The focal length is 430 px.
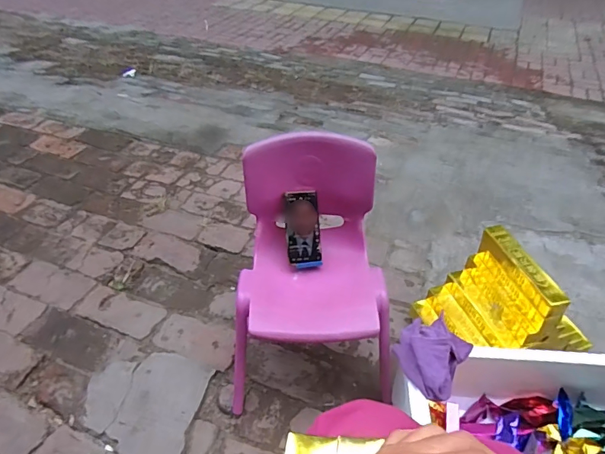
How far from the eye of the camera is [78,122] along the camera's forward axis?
173.4 centimetres

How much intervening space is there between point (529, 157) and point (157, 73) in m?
1.94

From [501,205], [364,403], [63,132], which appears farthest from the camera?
[63,132]

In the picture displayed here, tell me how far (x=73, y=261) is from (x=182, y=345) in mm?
448

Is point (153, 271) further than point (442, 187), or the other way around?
point (442, 187)

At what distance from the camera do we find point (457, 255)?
3.959 ft

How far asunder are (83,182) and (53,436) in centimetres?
86.4

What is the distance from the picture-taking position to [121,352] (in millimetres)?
1025

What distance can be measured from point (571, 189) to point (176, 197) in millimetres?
1376

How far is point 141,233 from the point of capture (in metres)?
1.29

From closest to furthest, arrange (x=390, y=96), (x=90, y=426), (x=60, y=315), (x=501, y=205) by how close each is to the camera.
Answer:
1. (x=90, y=426)
2. (x=60, y=315)
3. (x=501, y=205)
4. (x=390, y=96)

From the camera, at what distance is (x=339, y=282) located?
0.88 meters

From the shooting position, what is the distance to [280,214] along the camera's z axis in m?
0.92

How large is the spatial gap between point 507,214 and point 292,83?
4.959ft

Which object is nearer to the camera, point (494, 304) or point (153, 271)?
point (494, 304)

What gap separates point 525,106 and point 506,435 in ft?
6.63

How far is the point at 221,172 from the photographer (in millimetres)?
1548

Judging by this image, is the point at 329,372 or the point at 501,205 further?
the point at 501,205

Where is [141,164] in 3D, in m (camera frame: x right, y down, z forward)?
(-0.592, -0.230, 1.567)

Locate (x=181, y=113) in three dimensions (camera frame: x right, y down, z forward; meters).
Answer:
(-0.529, -0.494, 1.853)

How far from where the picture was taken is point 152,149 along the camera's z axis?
5.337 ft

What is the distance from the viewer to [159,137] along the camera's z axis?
1678mm

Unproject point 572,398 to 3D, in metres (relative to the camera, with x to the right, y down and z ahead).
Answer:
(0.520, 0.330, 0.819)
